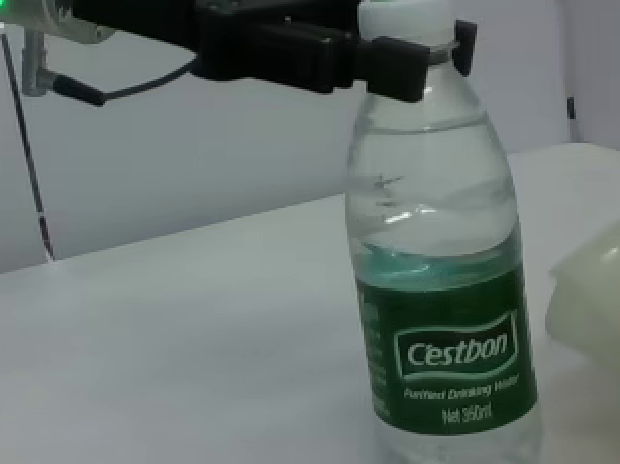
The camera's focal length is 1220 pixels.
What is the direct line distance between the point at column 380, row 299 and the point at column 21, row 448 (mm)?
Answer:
Straight line: 219 millimetres.
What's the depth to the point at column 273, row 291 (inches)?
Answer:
Roughly 28.4 inches.
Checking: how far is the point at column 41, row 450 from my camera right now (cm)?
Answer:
Around 55.5 centimetres.
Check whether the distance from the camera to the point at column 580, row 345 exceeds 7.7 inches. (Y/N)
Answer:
Y
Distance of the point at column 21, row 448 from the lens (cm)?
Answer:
Approximately 56.1 centimetres.
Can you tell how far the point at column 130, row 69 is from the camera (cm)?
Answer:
86.3 centimetres.
